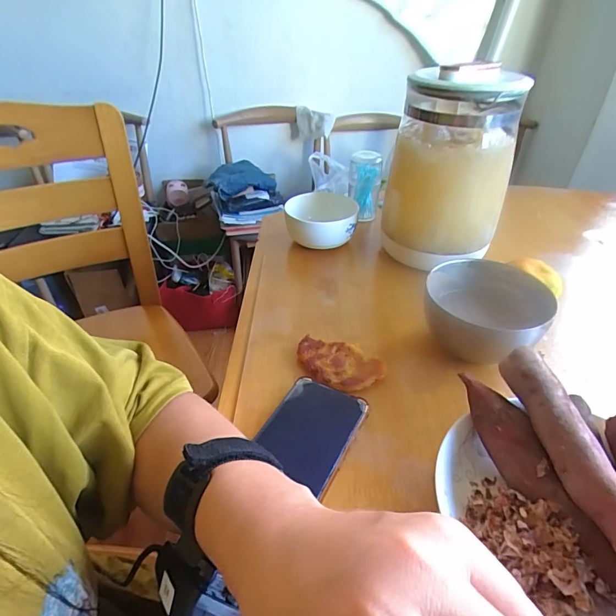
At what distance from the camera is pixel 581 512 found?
244mm

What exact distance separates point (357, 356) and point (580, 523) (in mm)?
212

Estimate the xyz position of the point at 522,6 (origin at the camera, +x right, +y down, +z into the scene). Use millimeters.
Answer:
(849, -1193, 1589)

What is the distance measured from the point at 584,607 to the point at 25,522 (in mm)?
286

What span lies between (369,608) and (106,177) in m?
0.99

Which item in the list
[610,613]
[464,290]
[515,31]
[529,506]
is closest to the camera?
[610,613]

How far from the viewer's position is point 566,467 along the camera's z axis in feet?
0.81

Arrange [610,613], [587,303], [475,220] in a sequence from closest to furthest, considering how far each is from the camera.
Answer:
[610,613], [475,220], [587,303]

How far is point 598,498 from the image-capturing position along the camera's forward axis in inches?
9.02

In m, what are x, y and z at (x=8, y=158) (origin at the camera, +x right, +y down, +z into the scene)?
(-0.580, -0.290, 0.779)

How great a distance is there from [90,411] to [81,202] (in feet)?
2.67

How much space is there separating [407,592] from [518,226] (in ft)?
2.29

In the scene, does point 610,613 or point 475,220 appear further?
point 475,220

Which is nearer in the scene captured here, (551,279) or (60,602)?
(60,602)

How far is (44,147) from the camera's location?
2.645 feet

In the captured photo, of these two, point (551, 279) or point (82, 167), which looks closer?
point (551, 279)

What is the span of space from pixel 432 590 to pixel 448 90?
42.2 centimetres

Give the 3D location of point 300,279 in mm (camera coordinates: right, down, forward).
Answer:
(-10, -38, 537)

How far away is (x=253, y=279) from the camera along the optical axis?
21.02 inches

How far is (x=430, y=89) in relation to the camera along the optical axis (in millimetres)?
412

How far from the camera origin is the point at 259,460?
228mm

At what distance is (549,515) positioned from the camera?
0.819ft

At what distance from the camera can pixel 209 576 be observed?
209 millimetres
